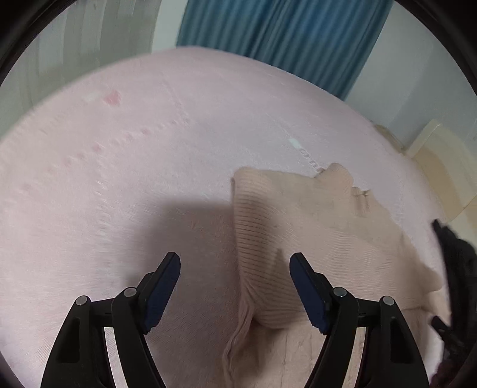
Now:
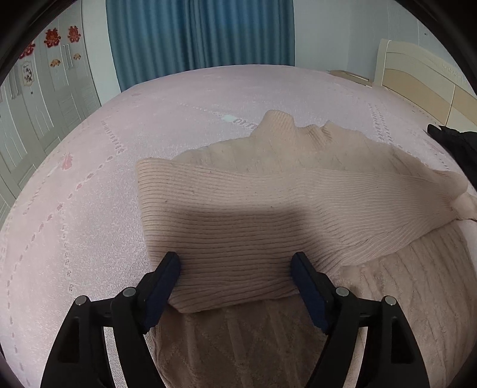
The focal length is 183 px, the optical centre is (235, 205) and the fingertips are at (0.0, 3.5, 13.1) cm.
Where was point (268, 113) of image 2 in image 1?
[335, 165]
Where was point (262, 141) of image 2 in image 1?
[325, 191]
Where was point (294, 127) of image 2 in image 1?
[352, 190]
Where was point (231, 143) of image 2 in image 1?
[302, 179]
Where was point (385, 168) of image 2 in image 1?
[393, 249]
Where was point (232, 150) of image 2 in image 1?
[302, 188]
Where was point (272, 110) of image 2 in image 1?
[339, 164]
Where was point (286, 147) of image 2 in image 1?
[341, 205]
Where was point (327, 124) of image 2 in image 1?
[368, 193]
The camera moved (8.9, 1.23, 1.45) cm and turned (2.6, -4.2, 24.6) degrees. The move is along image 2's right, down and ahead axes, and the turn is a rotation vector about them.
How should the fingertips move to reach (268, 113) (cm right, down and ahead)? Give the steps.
Same point in image 1: (335, 165)
Lens distortion: too large to triangulate
Estimated depth ≈ 21.1 cm
Right of the camera ≈ 4.2 cm
Down from the camera ≈ -11.8 cm
From the fingertips = (right, down, depth) − fingertips = (4.2, -11.8, 21.1) − (0.0, 3.5, 13.1) = (4.2, -15.3, 8.0) cm
Between the fingers? no
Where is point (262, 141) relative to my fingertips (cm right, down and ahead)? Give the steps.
Same point in image 1: (325, 191)
Lens distortion: too large to triangulate
Estimated depth ≈ 20.3 cm
Right of the camera ≈ 3.2 cm
Down from the camera ≈ -7.4 cm
From the fingertips = (right, down, depth) − fingertips = (3.2, -7.4, 20.3) − (0.0, 3.5, 13.1) = (3.2, -10.9, 7.2) cm
Between the fingers? no
